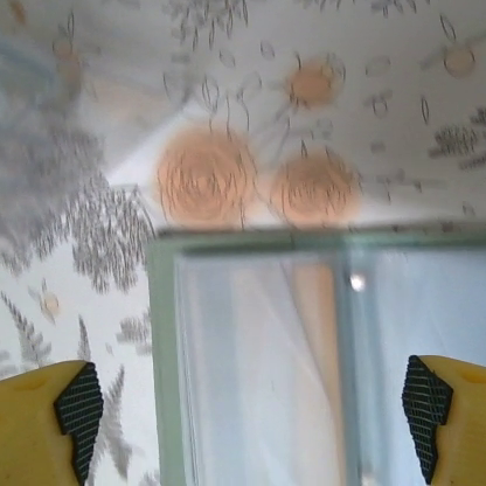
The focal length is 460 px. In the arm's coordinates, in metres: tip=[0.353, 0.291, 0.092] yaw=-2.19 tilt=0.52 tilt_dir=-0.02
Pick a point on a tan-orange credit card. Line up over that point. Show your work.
Tan-orange credit card: pixel (320, 346)
Spot straight below the gripper: (314, 297)
Error right in the picture ≈ 0.001 m
Error up in the picture ≈ -0.017 m
Picture right, in the arm's axes = (cos(yaw), sin(yaw)) = (cos(-2.19), sin(-2.19)) = (-0.580, -0.814)
Picture up, in the arm's axes = (-sin(yaw), cos(yaw)) = (0.814, -0.580)
Move = error right × picture right + error up × picture up = 0.001 × (-0.580, -0.814) + (-0.017) × (0.814, -0.580) = (-0.014, 0.009) m
New position = tip + move = (0.353, 0.291) + (-0.014, 0.009) = (0.339, 0.300) m
Distance to move = √((-0.014)² + 0.009²) = 0.017 m
Lined up before moving (within 0.02 m)? 0.017 < 0.02, so yes
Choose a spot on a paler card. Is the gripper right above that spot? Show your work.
Paler card: pixel (248, 368)
Spot straight below the gripper: (314, 297)
Error right in the picture ≈ -0.026 m
Error up in the picture ≈ -0.029 m
Picture right, in the arm's axes = (cos(yaw), sin(yaw)) = (cos(-2.19), sin(-2.19)) = (-0.580, -0.814)
Picture up, in the arm's axes = (-sin(yaw), cos(yaw)) = (0.814, -0.580)
Move = error right × picture right + error up × picture up = -0.026 × (-0.580, -0.814) + (-0.029) × (0.814, -0.580) = (-0.009, 0.038) m
New position = tip + move = (0.353, 0.291) + (-0.009, 0.038) = (0.344, 0.329) m
Distance to move = √((-0.009)² + 0.038²) = 0.039 m
Lined up (within 0.02 m)? 0.039 ≥ 0.02, so no
